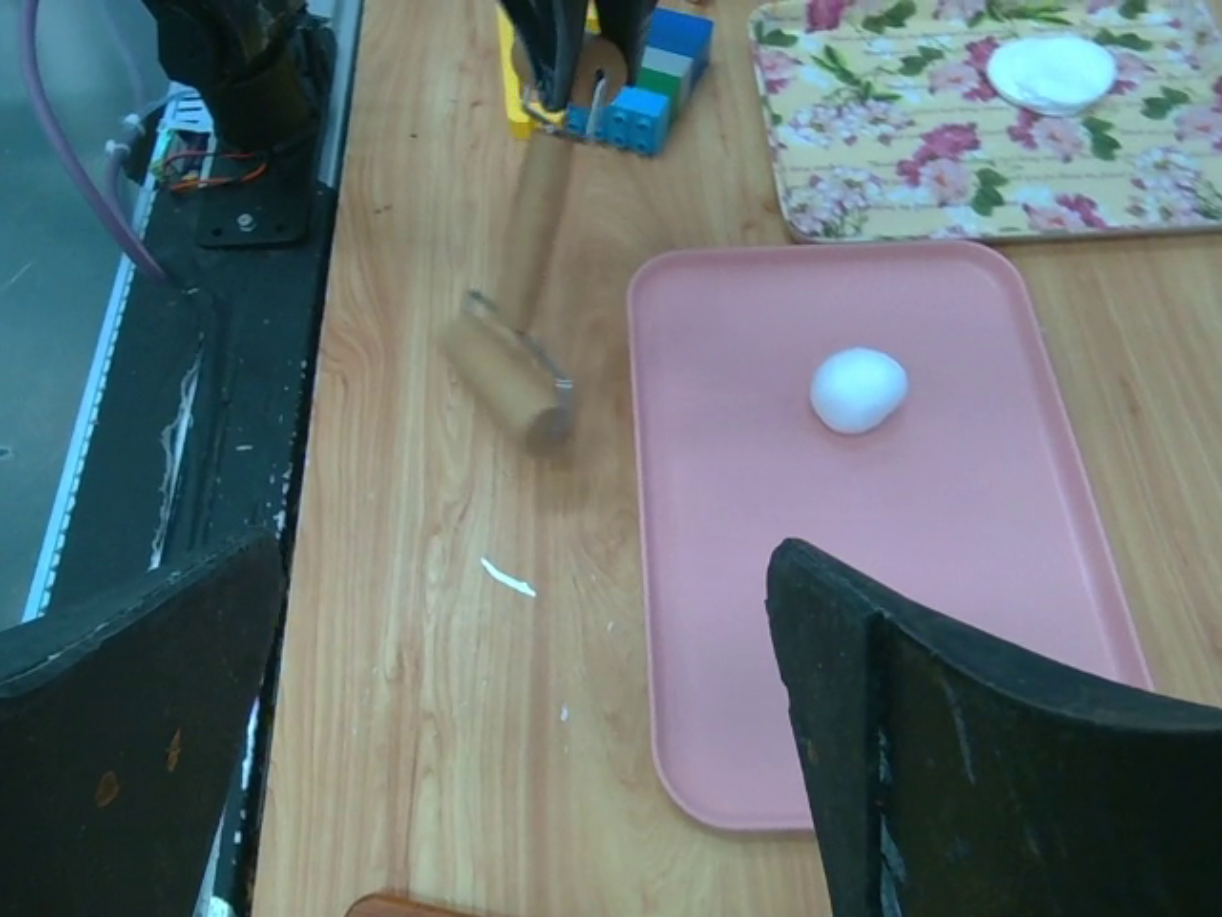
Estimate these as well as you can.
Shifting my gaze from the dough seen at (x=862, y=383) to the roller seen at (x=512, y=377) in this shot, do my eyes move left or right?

Left.

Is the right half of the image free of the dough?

No.

